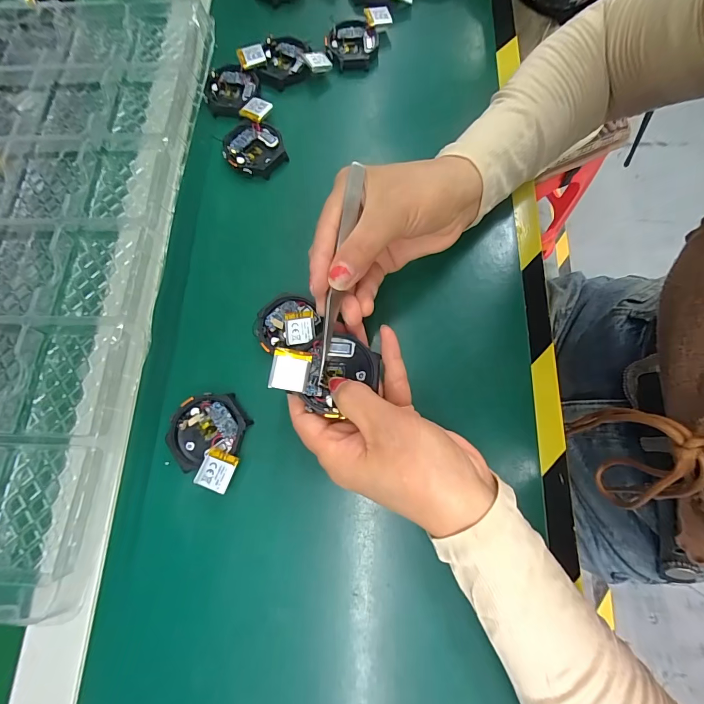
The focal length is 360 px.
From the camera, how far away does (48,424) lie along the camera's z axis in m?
0.215

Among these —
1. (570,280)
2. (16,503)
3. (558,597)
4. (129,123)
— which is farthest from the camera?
(570,280)

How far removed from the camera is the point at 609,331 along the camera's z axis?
36.0cm

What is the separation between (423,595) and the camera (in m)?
0.224

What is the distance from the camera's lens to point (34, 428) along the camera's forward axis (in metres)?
0.215

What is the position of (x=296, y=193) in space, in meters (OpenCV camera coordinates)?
(-0.047, -0.134, 0.306)

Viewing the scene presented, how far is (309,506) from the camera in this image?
9.49 inches

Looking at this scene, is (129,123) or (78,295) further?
(129,123)

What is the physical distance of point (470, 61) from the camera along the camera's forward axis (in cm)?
44.7

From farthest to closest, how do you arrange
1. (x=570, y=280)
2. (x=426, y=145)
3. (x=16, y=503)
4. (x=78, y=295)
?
(x=426, y=145), (x=570, y=280), (x=78, y=295), (x=16, y=503)

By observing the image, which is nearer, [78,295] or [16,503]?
[16,503]

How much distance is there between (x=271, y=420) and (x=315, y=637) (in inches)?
5.32

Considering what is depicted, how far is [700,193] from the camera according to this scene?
3.568 ft

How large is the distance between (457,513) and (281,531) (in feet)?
0.412

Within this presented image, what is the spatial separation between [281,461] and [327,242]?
14.9 centimetres

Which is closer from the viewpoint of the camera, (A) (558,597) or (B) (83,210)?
(A) (558,597)

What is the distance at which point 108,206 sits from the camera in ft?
0.856

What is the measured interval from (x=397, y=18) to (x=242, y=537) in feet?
1.556

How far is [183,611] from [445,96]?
1.964 ft

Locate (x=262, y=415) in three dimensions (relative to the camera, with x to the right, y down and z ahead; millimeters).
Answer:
(-64, 45, 258)

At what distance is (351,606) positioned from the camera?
8.79 inches

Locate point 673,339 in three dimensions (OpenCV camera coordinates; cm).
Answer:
(18.9, -0.7, 21.3)

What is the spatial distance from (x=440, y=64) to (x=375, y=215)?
35.8 centimetres
